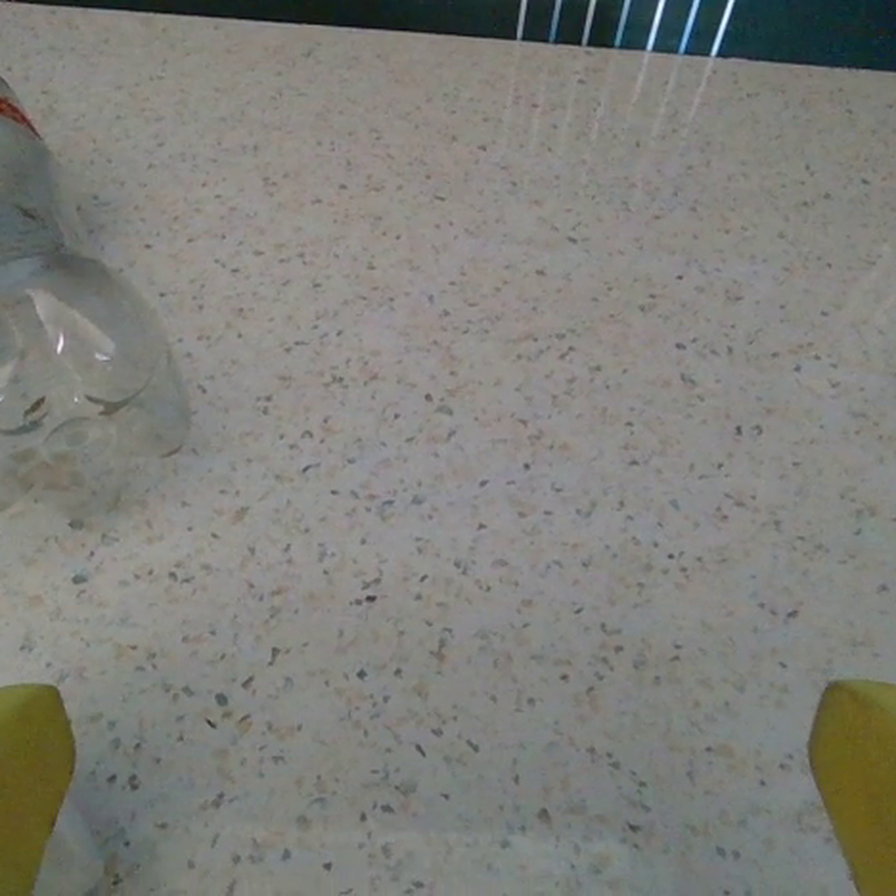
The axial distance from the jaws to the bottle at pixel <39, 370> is 93 mm.
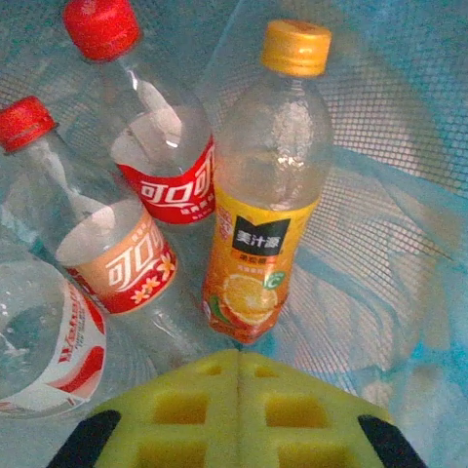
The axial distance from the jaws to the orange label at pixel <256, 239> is 125 mm.
